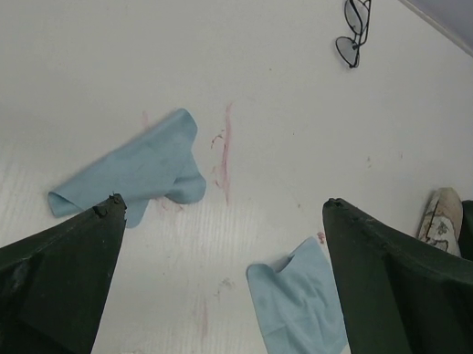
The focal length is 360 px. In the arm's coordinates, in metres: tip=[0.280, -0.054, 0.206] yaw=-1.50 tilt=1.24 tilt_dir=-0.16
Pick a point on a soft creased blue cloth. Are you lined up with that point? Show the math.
Soft creased blue cloth: pixel (153, 166)
Going straight down, the gripper lands at: (109, 238)
Offset right in the image: about 0.032 m
Offset up in the image: about 0.067 m
Image right, in the arm's axes = (cos(yaw), sin(yaw)) = (cos(-1.50), sin(-1.50)) = (0.071, -0.997)
Image up, in the arm's axes = (-sin(yaw), cos(yaw)) = (0.997, 0.071)
Move = offset right * image right + offset up * image up = 0.032 * (0.071, -0.997) + 0.067 * (0.997, 0.071) = (0.069, -0.027) m
Target = tip + move = (0.280, -0.054) + (0.069, -0.027) = (0.349, -0.081) m
Distance to move = sqrt(0.069^2 + (-0.027)^2) = 0.074 m
Lined up (within 0.02 m)? 0.074 >= 0.02, so no
